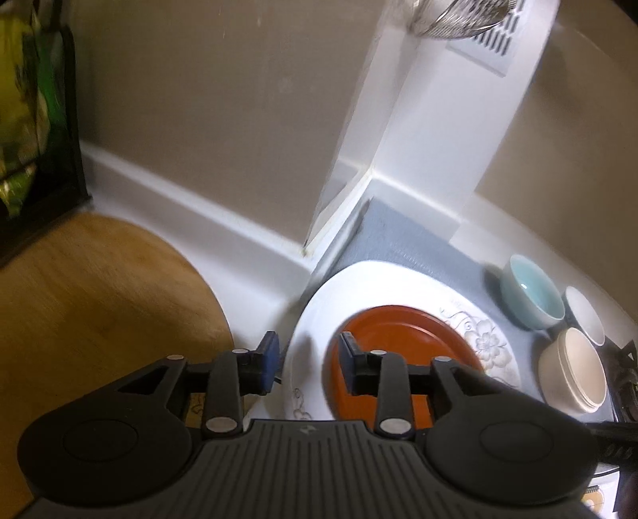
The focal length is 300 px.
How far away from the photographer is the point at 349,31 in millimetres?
127

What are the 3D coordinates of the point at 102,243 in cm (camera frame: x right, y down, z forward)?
(-19.5, -2.4, 22.4)

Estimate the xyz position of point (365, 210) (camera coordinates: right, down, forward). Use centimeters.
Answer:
(6.9, -7.6, 37.7)

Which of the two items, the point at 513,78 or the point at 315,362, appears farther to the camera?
the point at 513,78

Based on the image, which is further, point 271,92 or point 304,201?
point 304,201

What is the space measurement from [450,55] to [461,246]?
28.9 cm

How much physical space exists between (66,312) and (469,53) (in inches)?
19.21

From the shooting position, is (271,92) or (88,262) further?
(88,262)

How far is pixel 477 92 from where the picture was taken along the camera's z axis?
27.4cm

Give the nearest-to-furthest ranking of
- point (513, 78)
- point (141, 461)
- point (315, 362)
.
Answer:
point (141, 461) → point (315, 362) → point (513, 78)

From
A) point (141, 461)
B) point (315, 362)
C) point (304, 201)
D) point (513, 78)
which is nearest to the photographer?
point (141, 461)

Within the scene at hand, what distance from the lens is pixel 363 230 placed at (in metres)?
0.338

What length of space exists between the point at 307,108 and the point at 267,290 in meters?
0.154

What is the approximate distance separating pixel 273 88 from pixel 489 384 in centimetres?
19.3

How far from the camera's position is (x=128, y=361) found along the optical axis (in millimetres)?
167

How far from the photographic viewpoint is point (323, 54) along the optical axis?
14.1 centimetres

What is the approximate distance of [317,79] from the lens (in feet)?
0.499

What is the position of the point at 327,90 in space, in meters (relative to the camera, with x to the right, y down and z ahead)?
(0.009, -0.107, 0.155)

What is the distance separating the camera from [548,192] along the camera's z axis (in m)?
0.409

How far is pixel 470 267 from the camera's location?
37.1cm

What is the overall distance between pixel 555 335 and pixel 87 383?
0.566 m

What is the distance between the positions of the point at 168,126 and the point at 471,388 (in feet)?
0.881

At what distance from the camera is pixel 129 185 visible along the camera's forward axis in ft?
0.824
